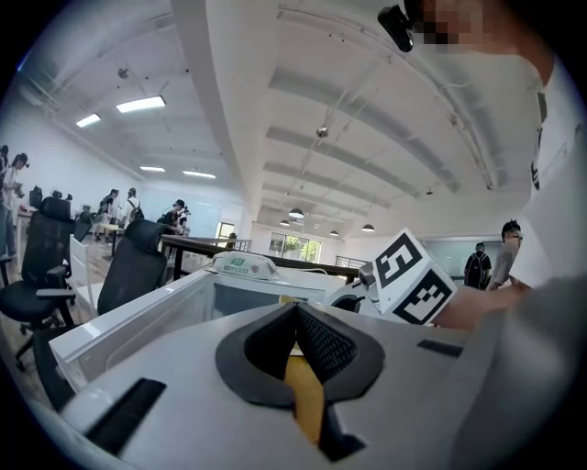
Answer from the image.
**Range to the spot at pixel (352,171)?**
3.88 m

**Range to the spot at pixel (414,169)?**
2.96 m

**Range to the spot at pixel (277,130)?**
2.88 m

